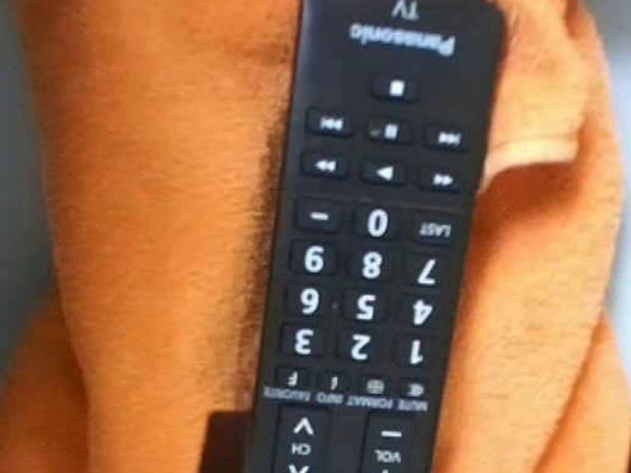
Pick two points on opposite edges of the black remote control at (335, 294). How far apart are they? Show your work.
True size: about 4.8 cm
Endpoints: (268, 286), (455, 311)
Apparent size = sqrt((455 - 268)^2 + (311 - 286)^2) = 189 px
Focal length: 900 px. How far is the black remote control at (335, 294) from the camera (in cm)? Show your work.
Distance = focal length * true size / apparent size = 900 * 4.8 / 189 = 22.9 cm
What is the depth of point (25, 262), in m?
0.266
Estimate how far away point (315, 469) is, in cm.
23.2
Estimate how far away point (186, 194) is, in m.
0.205
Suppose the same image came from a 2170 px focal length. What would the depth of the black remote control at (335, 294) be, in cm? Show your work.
Distance = focal length * true size / apparent size = 2170 * 4.8 / 189 = 55.1 cm
